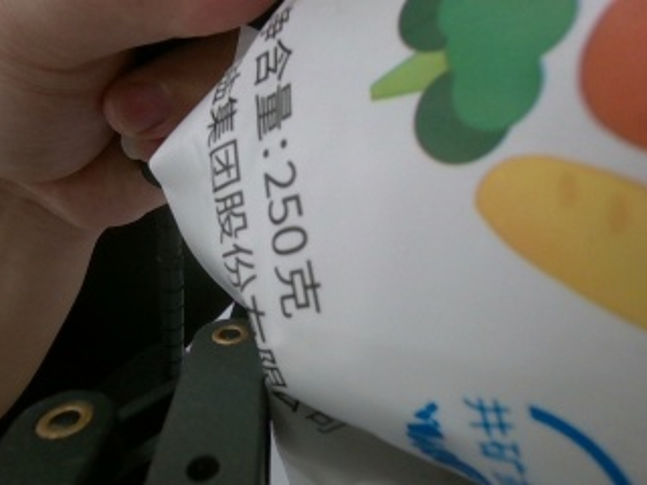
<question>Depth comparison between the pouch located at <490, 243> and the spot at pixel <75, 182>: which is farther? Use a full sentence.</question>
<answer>Between the pouch located at <490, 243> and the spot at pixel <75, 182>, the one lying at greater depth is the spot at pixel <75, 182>.</answer>
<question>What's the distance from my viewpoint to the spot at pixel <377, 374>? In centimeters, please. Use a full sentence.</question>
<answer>The spot at pixel <377, 374> is at a depth of 6.4 cm.</answer>
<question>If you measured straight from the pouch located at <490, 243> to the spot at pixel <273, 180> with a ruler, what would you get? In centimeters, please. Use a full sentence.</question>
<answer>The direct distance between the pouch located at <490, 243> and the spot at pixel <273, 180> works out to 3.4 cm.</answer>
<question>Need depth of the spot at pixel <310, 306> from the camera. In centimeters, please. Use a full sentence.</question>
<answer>The distance between the lens and the spot at pixel <310, 306> is 6.9 cm.</answer>
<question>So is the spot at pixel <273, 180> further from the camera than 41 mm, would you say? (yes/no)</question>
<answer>yes</answer>
